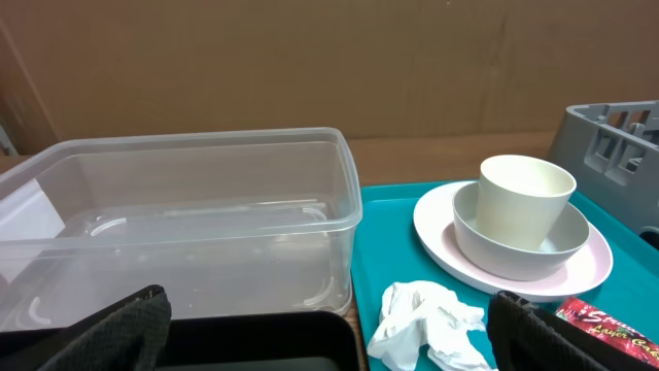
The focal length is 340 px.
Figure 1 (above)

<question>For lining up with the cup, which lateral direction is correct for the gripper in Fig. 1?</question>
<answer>Right</answer>
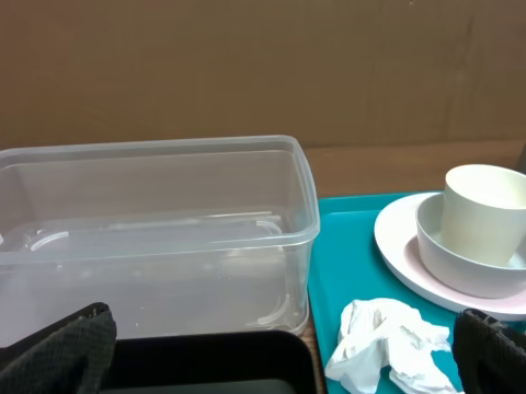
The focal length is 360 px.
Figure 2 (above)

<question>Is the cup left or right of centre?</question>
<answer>Right</answer>
